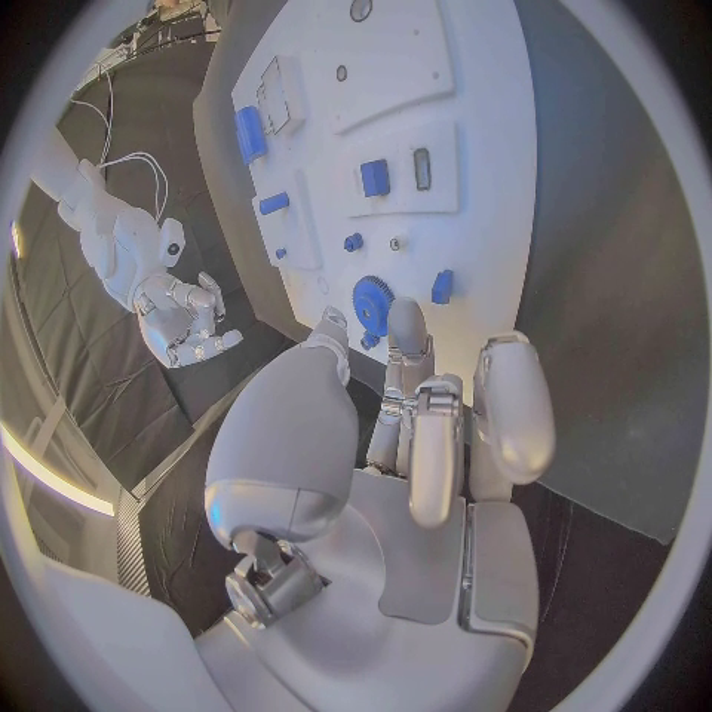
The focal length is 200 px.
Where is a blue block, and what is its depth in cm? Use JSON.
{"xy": [374, 174], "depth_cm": 12.8}
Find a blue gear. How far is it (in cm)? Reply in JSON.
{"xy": [374, 297], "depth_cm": 21.2}
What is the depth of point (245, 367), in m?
1.30
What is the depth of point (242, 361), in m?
1.27
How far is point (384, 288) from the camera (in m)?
0.20
